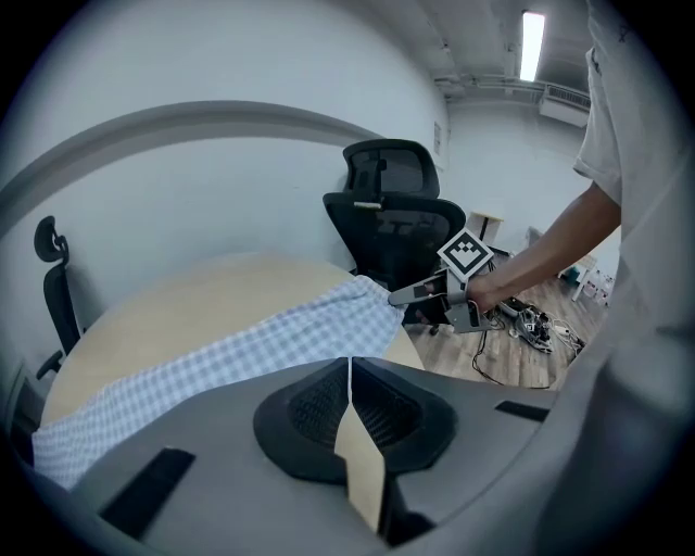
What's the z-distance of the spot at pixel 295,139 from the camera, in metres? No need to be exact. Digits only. 0.90
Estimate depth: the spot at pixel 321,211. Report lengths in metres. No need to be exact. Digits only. 1.29
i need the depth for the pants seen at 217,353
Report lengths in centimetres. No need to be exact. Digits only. 21
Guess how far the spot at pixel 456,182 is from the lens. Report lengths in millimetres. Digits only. 2731
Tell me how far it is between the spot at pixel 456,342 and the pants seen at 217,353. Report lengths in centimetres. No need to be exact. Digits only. 146
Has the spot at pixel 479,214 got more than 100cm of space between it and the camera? Yes.
